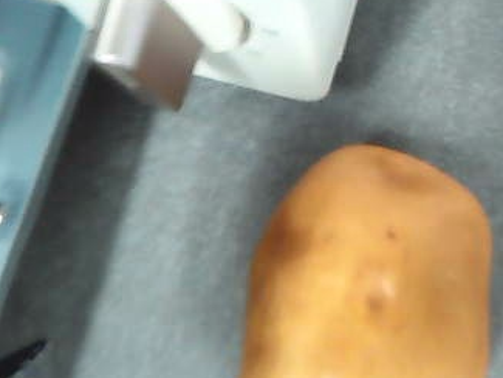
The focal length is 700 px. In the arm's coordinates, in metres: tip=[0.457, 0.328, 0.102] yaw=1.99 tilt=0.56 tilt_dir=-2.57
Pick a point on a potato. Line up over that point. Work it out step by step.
Potato: pixel (367, 324)
Going straight down, the gripper lands at: (318, 357)
Gap right in the image ≈ 0.011 m
Gap up in the image ≈ 0.007 m
Image right, in the arm's axes = (cos(yaw), sin(yaw)) = (cos(1.99), sin(1.99)) = (-0.407, 0.913)
Image up, in the arm's axes = (-sin(yaw), cos(yaw)) = (-0.913, -0.407)
Move = gap right · image right + gap up · image up = 0.011 · (-0.407, 0.913) + 0.007 · (-0.913, -0.407) = (-0.011, 0.007) m
Target = tip + move = (0.457, 0.328) + (-0.011, 0.007) = (0.446, 0.335) m
Distance to move = √((-0.011)² + 0.007²) = 0.013 m
Lined up already (within 0.02 m)? 0.013 < 0.02, so yes
